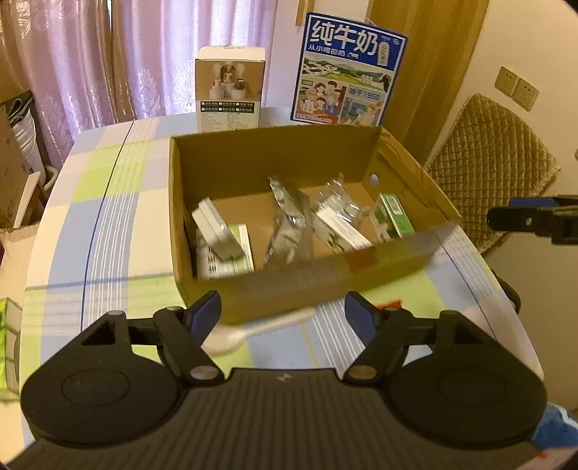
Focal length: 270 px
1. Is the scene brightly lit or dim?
The scene is brightly lit, with light coming through the curtains at the back.
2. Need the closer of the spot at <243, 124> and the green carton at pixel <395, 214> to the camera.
green carton at pixel <395, 214>
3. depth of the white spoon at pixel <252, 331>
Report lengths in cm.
30.2
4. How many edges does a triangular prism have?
Nine edges
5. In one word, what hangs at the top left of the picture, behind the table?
Curtain
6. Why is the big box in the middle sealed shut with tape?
It isn't sealed; the big box is open at the top, and items can be seen inside it.
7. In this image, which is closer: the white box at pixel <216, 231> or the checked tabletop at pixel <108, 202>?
white box
